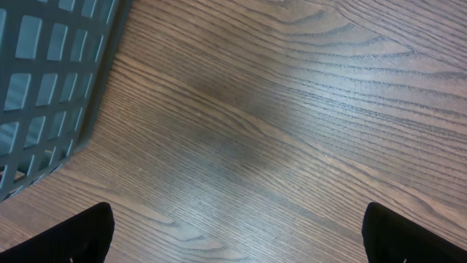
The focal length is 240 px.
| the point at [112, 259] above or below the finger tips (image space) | below |
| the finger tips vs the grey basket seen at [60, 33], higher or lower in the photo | lower |
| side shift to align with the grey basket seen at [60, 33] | 12.2 centimetres to the left |
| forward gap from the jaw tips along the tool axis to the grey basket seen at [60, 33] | 10.7 centimetres |
